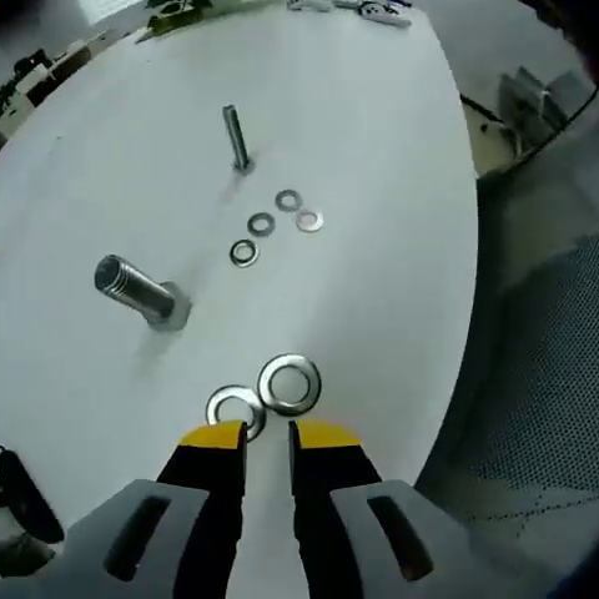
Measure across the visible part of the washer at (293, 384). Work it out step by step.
Actual size: about 3.8 cm
Edge pixels: (257, 384), (321, 384)
Size in the image = 321 - 257 = 64 px
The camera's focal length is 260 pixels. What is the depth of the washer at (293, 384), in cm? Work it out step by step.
Depth = focal length * actual size / size in the image = 260 * 3.8 / 64 = 15.4 cm
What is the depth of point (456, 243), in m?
0.158
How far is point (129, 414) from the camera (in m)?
0.157
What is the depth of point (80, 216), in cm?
21.3
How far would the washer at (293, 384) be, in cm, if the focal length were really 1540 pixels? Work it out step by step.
Depth = focal length * actual size / size in the image = 1540 * 3.8 / 64 = 91.4 cm
